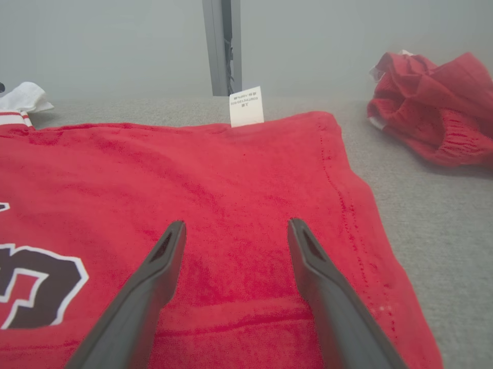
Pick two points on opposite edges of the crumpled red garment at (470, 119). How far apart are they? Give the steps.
Real span: about 5.9 cm
Edges: (459, 165), (483, 66)
Span in the image = sqrt((483 - 459)^2 + (165 - 66)^2) = 102 px
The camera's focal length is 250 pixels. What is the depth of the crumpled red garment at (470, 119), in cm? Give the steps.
Depth = focal length * real span / span in the image = 250 * 5.9 / 102 = 14.5 cm
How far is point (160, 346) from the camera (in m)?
0.090
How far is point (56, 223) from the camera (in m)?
0.139
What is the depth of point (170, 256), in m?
0.089
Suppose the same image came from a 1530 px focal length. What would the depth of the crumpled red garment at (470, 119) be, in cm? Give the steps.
Depth = focal length * real span / span in the image = 1530 * 5.9 / 102 = 88.5 cm
